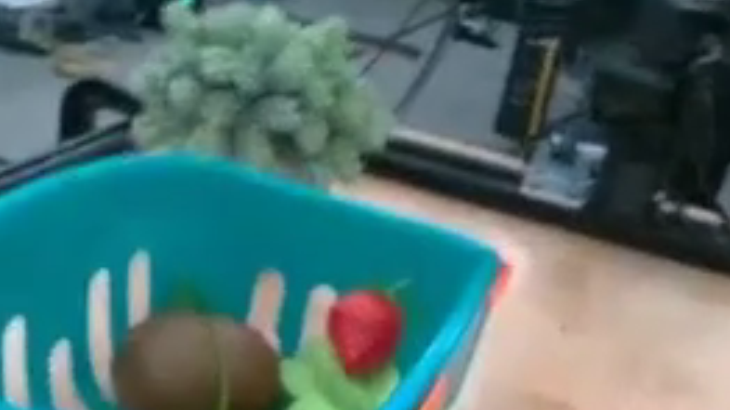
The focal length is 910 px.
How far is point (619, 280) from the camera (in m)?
0.639
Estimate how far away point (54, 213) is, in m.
0.329
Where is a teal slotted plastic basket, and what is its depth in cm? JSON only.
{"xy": [4, 305], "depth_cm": 31.1}
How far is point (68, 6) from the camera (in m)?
4.173
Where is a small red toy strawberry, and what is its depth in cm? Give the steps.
Position in the image: (363, 313)
Opposite edges: (365, 291), (365, 375)
Span in the image = 375 - 291 = 84 px
Actual span ≈ 3.3 cm
Depth = focal length × actual span / span in the image = 910 × 3.3 / 84 = 35.8 cm
